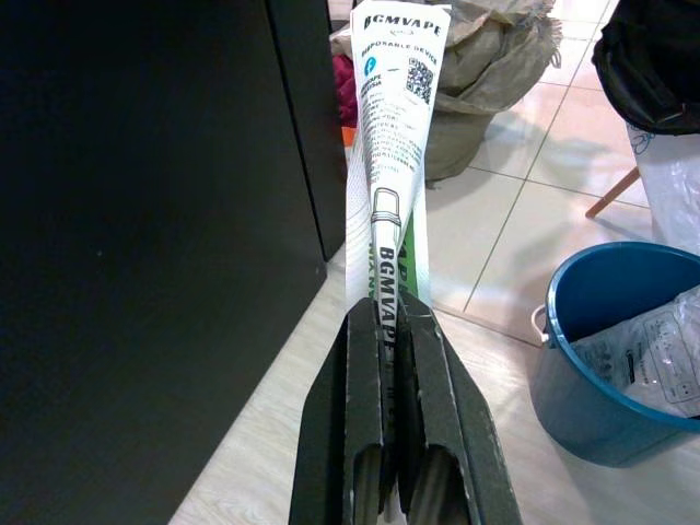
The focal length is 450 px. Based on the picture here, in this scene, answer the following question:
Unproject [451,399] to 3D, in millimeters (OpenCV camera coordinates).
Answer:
(16, 22, 71)

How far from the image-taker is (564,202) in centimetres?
119.8

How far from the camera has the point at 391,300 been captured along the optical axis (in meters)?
0.10

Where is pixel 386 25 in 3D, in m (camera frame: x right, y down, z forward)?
(0.009, -0.065, 0.124)

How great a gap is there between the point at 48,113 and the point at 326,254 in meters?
0.73

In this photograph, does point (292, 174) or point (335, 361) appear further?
point (292, 174)

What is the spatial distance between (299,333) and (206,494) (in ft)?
1.19

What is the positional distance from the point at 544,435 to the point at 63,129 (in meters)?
0.86

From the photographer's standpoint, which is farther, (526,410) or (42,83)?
(526,410)

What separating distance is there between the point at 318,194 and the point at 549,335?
0.54 metres

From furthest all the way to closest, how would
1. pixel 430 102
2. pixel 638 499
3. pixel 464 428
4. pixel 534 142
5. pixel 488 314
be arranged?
pixel 534 142, pixel 488 314, pixel 638 499, pixel 430 102, pixel 464 428

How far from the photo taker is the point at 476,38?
106.7 cm

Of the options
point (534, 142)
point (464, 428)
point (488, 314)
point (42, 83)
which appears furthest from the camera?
point (534, 142)

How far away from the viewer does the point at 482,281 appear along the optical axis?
1.07 meters

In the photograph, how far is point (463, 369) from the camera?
0.261 ft

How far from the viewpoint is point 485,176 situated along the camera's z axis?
4.265ft

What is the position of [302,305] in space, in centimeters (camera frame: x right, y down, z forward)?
(-11.6, 9.9, 103.6)

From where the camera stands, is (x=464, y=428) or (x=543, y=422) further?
(x=543, y=422)

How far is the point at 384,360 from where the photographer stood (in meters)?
0.08

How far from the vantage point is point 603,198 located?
110.6 cm

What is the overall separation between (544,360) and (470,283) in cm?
33.8

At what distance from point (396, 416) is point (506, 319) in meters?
0.97

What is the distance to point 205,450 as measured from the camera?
2.718ft
